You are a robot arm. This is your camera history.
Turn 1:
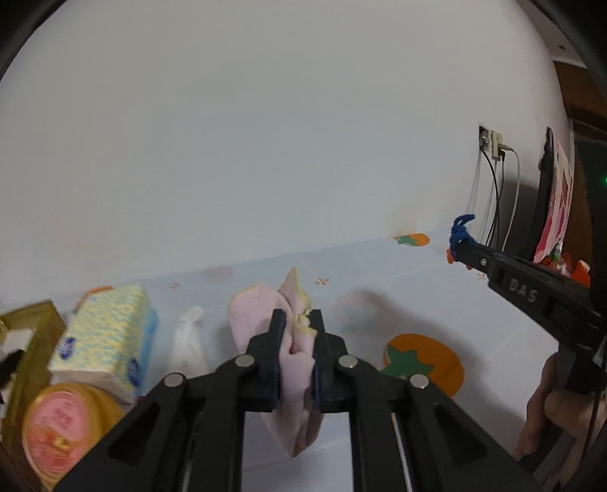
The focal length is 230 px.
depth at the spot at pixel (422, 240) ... 436 millimetres.
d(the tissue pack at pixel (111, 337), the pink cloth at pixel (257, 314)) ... 140 millimetres.
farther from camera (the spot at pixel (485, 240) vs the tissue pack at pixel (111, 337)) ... The spot at pixel (485, 240).
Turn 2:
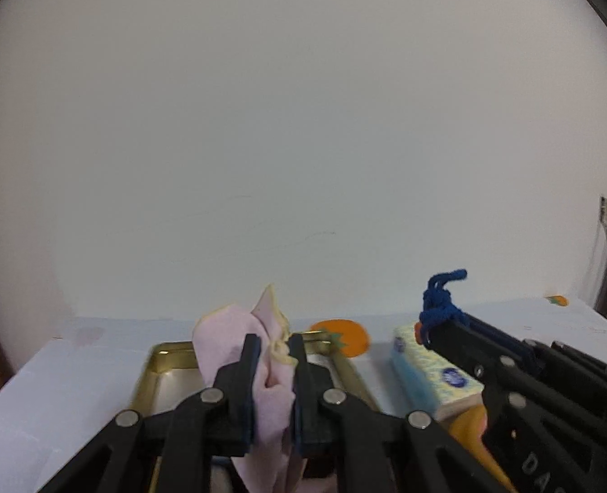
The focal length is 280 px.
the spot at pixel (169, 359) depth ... 250 millimetres.
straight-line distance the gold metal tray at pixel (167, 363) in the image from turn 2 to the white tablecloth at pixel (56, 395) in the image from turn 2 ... 156 millimetres.
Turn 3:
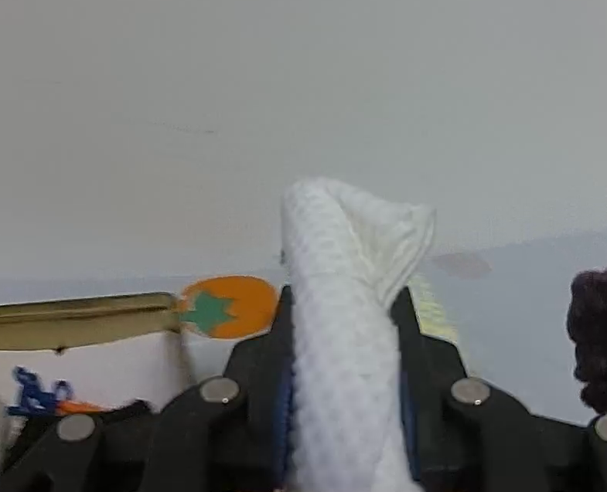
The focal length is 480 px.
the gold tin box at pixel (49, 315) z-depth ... 313 millimetres.
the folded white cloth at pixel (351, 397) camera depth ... 84 millimetres.
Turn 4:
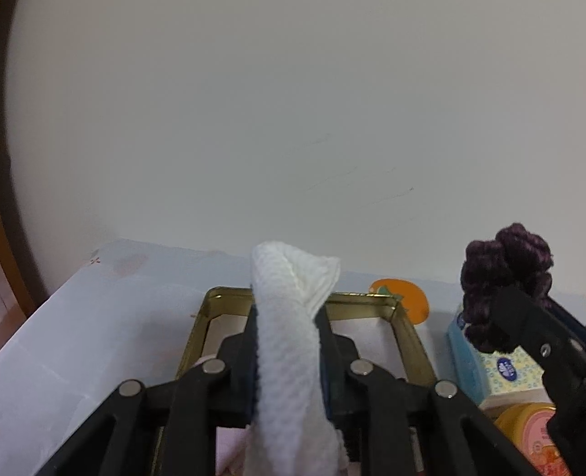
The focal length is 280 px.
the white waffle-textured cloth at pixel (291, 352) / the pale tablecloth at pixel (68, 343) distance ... 294 millimetres.
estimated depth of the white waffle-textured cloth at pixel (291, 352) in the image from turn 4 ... 85 millimetres.
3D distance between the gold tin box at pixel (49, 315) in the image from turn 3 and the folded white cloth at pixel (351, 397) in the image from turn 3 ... 302 millimetres.
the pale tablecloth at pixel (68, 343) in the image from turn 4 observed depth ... 219 millimetres.
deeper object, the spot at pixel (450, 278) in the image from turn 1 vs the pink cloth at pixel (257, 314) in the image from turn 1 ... The spot at pixel (450, 278) in the image from turn 1.
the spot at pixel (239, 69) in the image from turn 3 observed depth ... 368 millimetres.
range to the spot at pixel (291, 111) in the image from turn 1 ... 289 millimetres.
